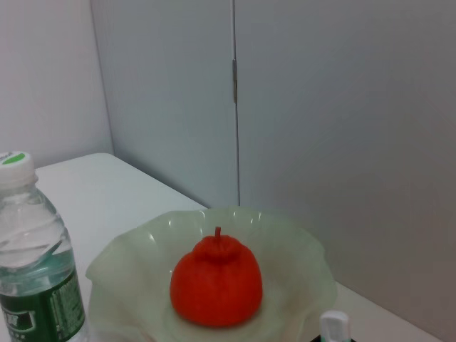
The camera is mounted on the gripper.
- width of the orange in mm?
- I'd estimate 85 mm.
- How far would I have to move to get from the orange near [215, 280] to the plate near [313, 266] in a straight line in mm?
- My estimate is 93 mm.
